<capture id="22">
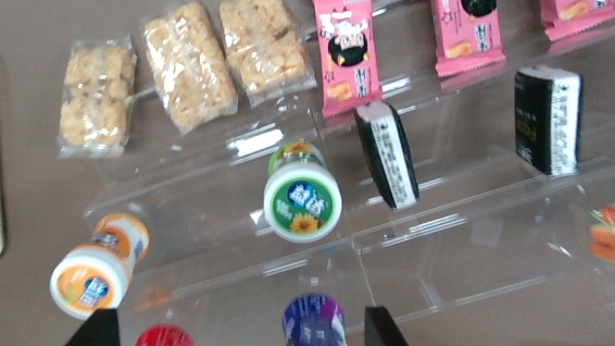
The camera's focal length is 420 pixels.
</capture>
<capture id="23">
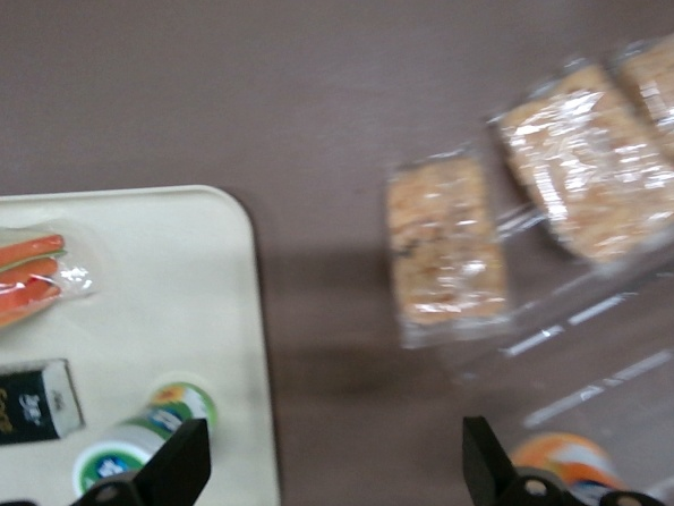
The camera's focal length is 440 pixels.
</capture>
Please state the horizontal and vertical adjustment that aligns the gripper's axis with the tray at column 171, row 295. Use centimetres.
left by 13.3, up by 1.6
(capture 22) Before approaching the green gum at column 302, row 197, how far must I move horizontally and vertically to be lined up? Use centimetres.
right by 3.0, up by 1.4
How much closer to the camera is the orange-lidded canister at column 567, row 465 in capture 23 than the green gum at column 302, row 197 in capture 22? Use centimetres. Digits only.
9.0
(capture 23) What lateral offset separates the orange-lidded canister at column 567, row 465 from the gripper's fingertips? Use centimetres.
right by 10.3
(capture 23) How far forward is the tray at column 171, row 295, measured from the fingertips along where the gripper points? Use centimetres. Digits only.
16.2
